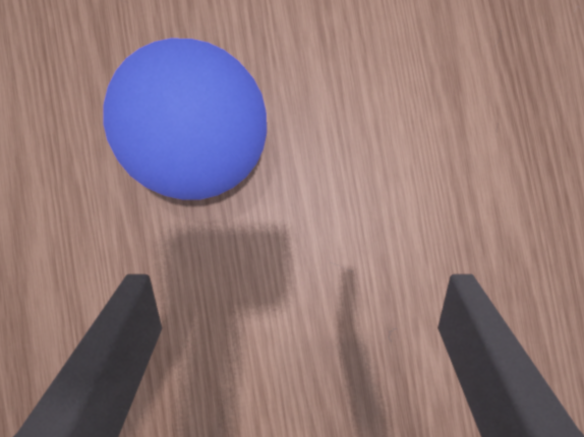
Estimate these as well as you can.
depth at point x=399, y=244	178 mm
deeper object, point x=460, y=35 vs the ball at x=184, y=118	point x=460, y=35
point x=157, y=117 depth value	121 mm
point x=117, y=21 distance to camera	178 mm
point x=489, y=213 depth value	180 mm
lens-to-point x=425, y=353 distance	176 mm
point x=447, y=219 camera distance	179 mm
